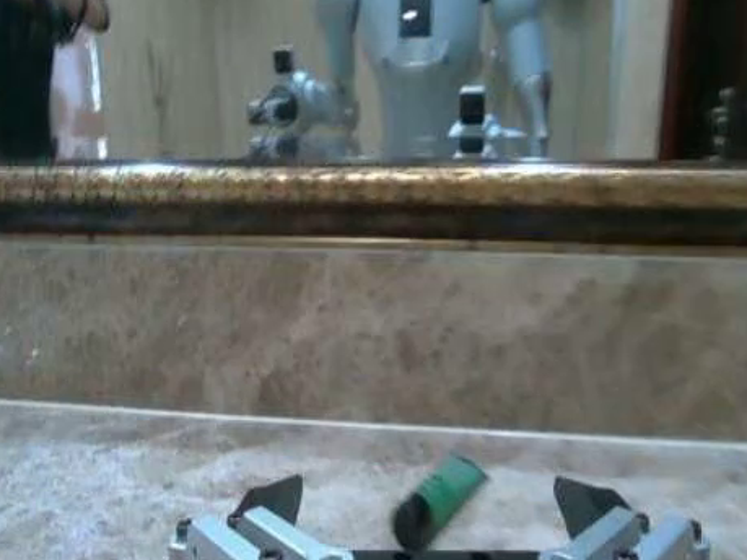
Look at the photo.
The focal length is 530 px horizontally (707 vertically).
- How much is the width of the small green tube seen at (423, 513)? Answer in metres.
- 0.030 metres.
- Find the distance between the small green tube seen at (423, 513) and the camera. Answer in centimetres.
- 35.1 centimetres.
